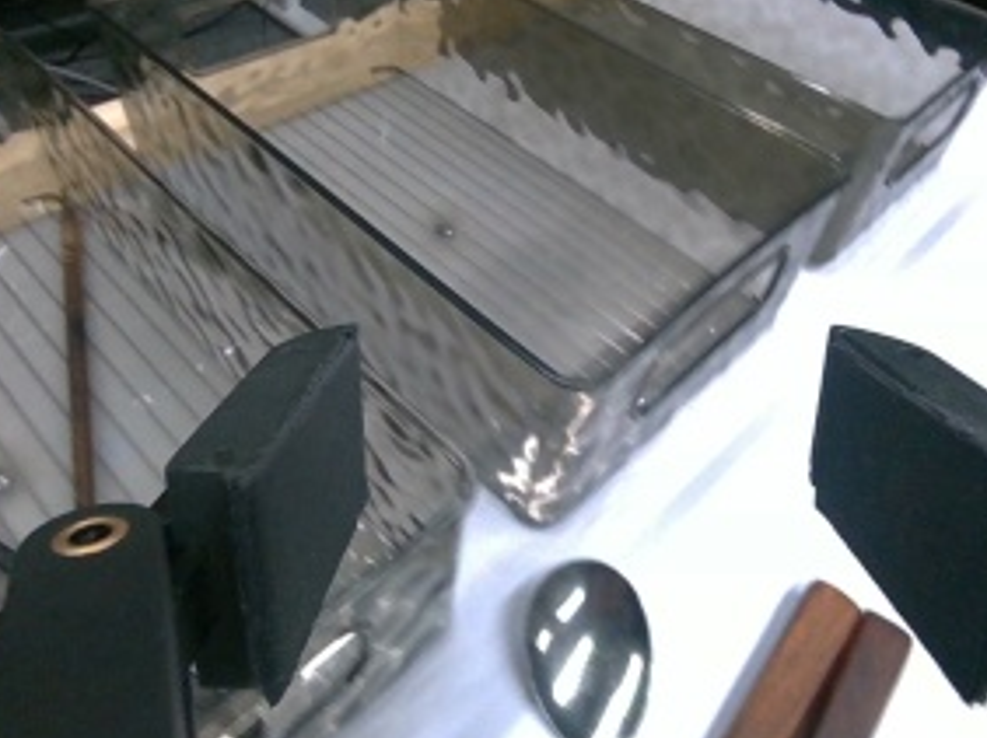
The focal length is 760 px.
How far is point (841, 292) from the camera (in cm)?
34.2
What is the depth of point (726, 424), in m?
0.28
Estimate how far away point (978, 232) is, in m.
0.38
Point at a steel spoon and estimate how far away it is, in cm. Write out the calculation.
Pixel: (586, 645)
Edges: (530, 654), (649, 654)
Size in the image = 649 − 530 = 119 px
Real size ≈ 3.4 cm
Depth = focal length × real size ÷ size in the image = 760 × 3.4 ÷ 119 = 21.7 cm
